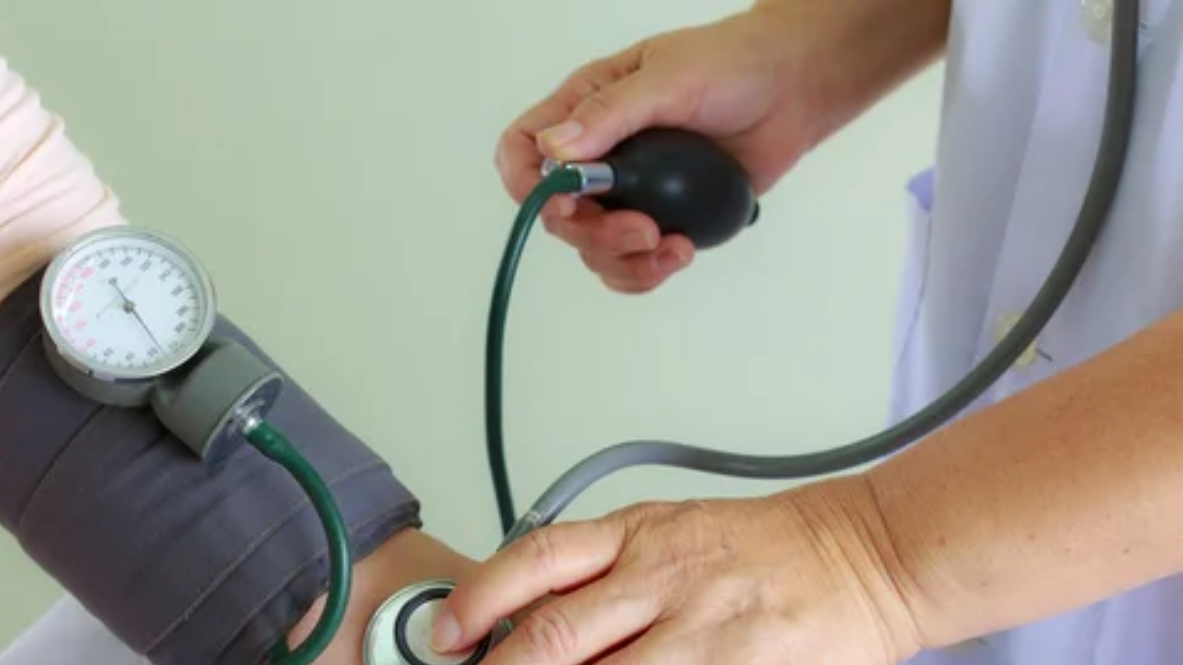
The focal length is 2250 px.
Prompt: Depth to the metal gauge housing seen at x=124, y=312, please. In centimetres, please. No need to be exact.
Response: 72 centimetres.

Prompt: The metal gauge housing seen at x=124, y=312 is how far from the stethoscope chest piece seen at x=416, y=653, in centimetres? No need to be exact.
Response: Somewhere around 14 centimetres.

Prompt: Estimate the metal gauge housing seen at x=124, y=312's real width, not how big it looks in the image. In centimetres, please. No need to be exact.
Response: 6 centimetres, roughly.

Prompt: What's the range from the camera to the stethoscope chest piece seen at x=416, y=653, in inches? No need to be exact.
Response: Around 28 inches.

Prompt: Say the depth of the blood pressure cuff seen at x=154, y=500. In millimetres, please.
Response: That's 721 millimetres.

